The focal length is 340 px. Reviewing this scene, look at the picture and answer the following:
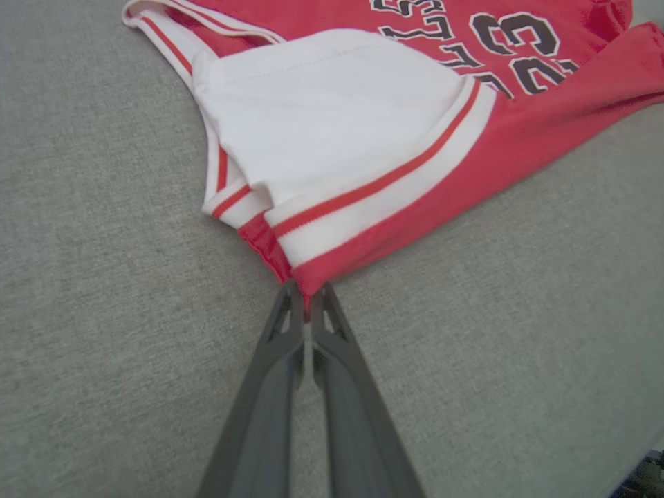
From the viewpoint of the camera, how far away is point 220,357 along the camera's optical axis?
112 mm

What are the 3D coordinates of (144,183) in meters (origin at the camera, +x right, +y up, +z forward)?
(-0.075, 0.026, 0.132)

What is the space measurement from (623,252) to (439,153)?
0.445 feet

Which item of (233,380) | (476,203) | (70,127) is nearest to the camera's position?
(233,380)

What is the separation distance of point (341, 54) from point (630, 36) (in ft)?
0.98

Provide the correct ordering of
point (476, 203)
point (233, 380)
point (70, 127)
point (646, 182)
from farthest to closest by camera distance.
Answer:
1. point (646, 182)
2. point (476, 203)
3. point (70, 127)
4. point (233, 380)

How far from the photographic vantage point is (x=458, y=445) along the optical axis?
4.85 inches

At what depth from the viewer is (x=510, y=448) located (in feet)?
0.42

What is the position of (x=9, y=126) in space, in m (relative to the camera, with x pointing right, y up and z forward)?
(-0.134, 0.051, 0.130)

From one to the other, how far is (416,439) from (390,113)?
0.14m

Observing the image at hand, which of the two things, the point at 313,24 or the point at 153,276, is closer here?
the point at 153,276

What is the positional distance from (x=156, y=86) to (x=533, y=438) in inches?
8.91

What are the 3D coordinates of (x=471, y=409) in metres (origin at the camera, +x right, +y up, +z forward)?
(0.054, -0.063, 0.131)

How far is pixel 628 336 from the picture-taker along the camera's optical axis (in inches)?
6.69

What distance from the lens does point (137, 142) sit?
0.14m

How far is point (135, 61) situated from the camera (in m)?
0.17

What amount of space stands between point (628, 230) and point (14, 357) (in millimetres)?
301

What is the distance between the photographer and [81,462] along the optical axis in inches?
3.53

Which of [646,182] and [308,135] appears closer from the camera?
[308,135]

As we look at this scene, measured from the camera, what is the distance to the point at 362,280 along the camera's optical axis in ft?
0.46

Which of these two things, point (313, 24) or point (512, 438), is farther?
point (313, 24)

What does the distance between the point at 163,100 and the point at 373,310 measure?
0.445 feet

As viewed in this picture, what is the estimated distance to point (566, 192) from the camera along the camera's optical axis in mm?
200
